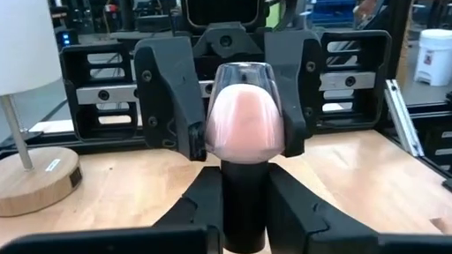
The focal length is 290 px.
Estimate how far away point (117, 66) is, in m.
0.166
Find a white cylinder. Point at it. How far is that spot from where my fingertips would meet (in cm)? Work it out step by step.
Where the fingertips would meet: at (244, 173), depth ≈ 11.0 cm
White cylinder: at (441, 41), depth ≈ 283.3 cm
Ahead = object depth − fingertip depth = 283.3 − 11.0 = 272.3 cm
Right of the fingertips ≈ 223.4 cm
Down from the fingertips ≈ -84.2 cm
Total distance = √(ahead² + right² + down²) = √(272.3² + 223.4² + (-84.2)²) = 362.1 cm
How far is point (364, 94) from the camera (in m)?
0.178
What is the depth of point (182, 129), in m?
0.112
